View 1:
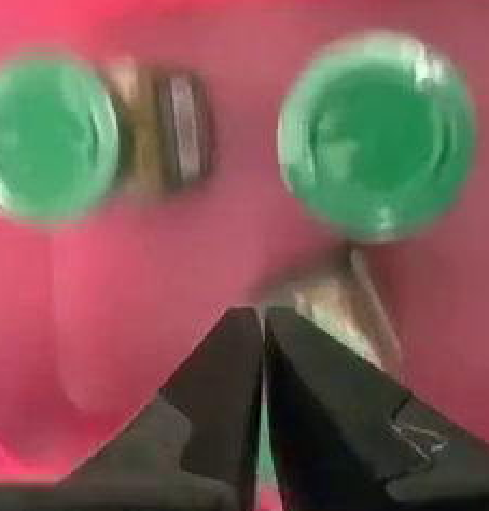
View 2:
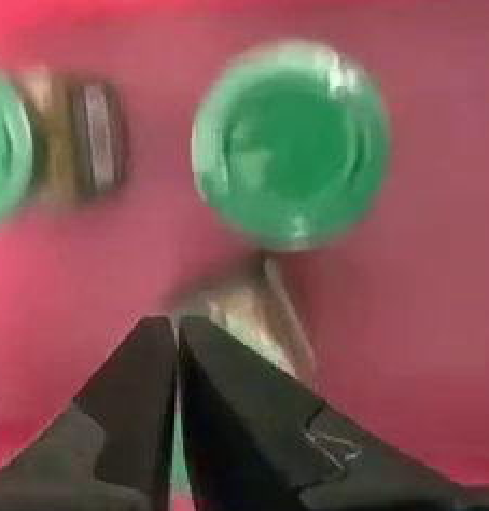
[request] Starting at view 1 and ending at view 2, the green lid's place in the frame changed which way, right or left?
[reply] left
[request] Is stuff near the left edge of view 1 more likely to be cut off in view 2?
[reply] yes
